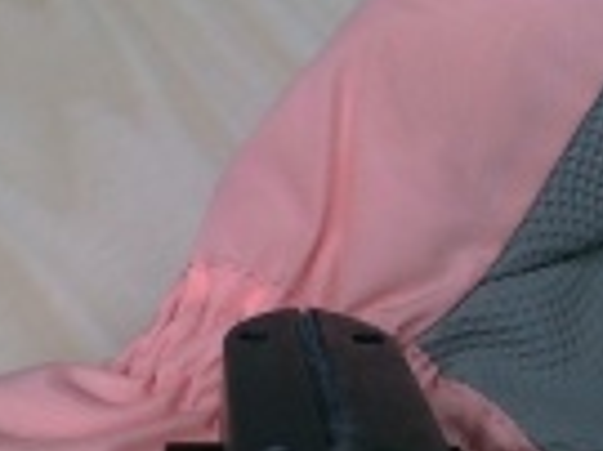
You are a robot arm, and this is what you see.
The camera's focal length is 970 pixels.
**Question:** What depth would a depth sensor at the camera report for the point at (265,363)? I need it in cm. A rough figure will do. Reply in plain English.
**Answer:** The point at (265,363) has a depth from the camera of 10 centimeters.

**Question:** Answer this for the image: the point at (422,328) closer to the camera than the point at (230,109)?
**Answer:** Yes.

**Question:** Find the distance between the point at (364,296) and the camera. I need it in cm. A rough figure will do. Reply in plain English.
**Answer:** The point at (364,296) lies at roughly 14 centimeters from the camera.

